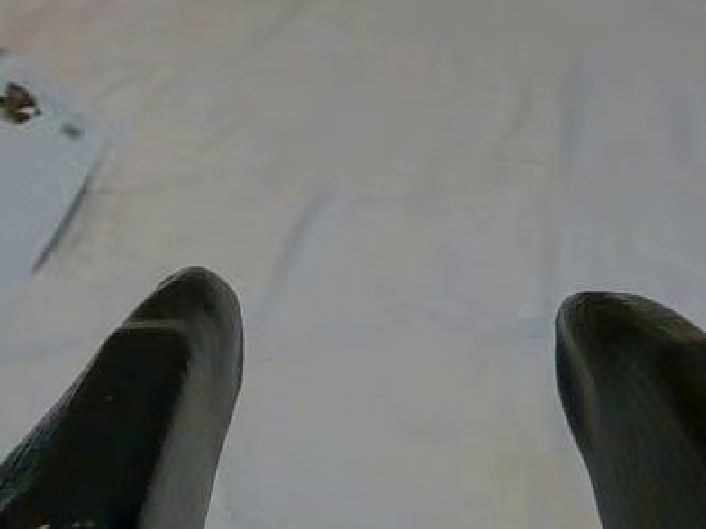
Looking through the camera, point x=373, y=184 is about 0.40 meters away.
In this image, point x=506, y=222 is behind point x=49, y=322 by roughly 0.09 meters.
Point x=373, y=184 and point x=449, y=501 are 0.18 meters apart.
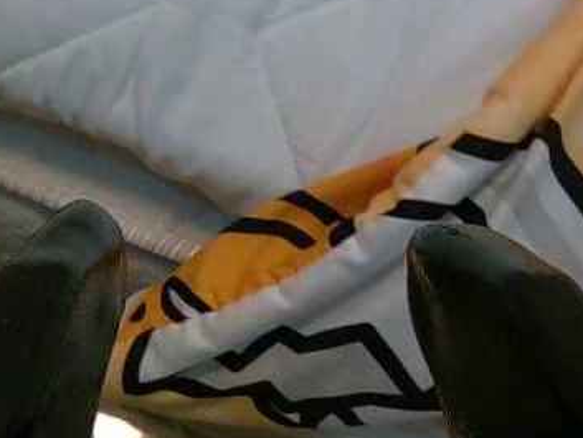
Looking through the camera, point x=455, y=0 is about 0.23 meters away.
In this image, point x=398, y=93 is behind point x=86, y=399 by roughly 0.15 meters.
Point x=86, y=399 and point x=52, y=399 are 0.02 meters apart.
